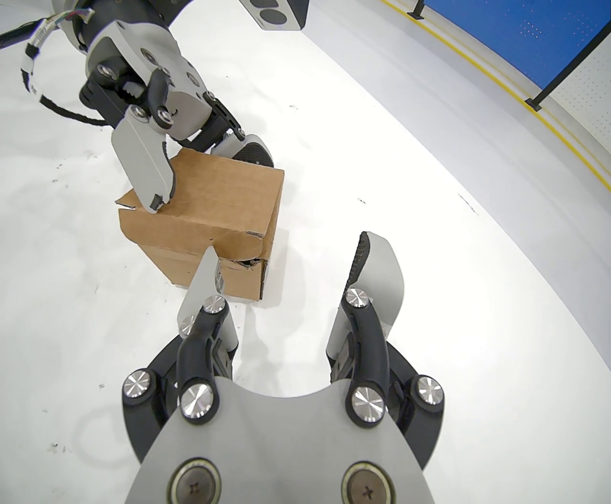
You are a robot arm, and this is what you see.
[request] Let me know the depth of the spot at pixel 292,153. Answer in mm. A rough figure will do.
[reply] 291mm
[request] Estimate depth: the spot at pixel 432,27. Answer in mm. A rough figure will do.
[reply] 2050mm
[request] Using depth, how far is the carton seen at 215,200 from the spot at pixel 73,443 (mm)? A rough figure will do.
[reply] 213mm
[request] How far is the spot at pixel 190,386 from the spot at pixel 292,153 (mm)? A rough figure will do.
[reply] 281mm
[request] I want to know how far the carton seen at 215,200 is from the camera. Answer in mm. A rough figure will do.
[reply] 127mm
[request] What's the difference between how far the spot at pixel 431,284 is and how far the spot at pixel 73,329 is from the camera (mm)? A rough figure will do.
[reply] 48mm
